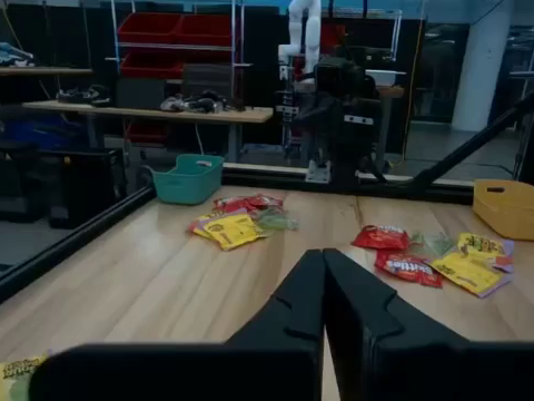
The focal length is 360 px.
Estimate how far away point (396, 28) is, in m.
4.023
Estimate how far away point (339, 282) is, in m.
0.082
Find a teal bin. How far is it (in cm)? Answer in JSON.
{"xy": [185, 185], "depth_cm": 63.6}
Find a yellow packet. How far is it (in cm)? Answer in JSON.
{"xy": [464, 269], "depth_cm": 46.5}
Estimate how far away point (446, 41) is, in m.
4.547
